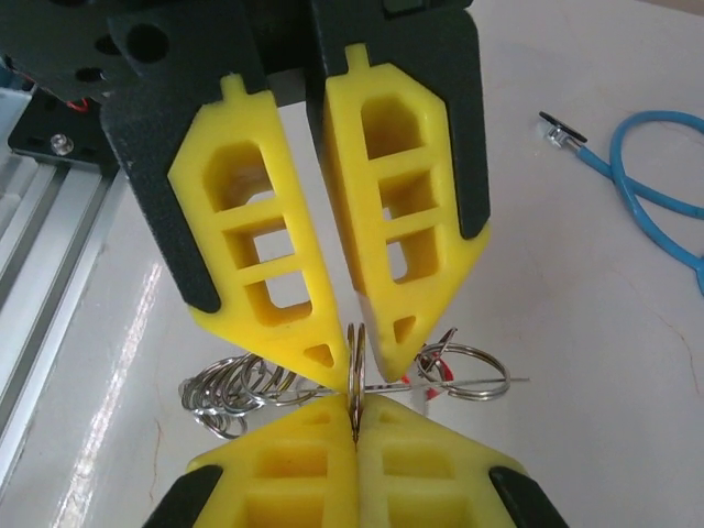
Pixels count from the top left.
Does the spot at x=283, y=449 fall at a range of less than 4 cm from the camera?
No.
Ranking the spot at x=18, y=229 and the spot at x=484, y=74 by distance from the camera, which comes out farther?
spot at x=484, y=74
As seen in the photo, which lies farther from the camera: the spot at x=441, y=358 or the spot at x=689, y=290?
spot at x=689, y=290
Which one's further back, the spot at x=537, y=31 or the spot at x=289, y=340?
spot at x=537, y=31
